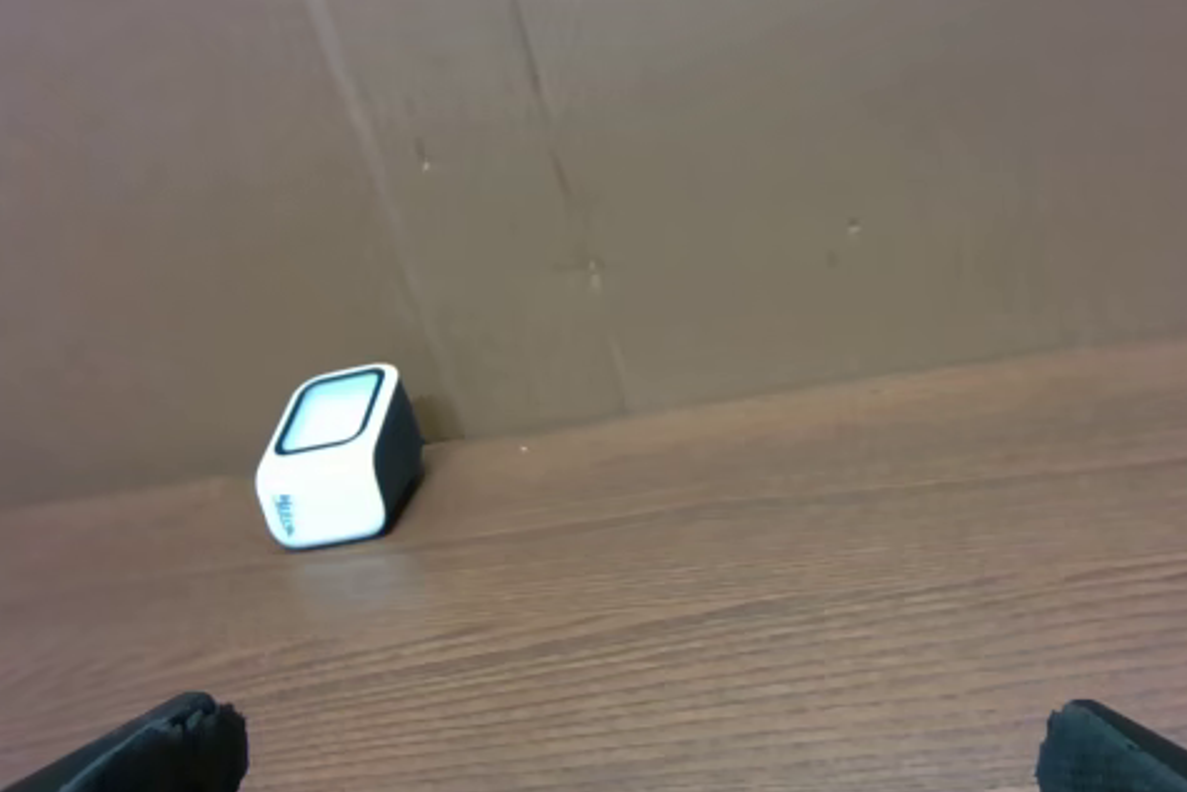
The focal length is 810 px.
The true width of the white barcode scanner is 12 cm.
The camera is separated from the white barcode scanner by 55 cm.
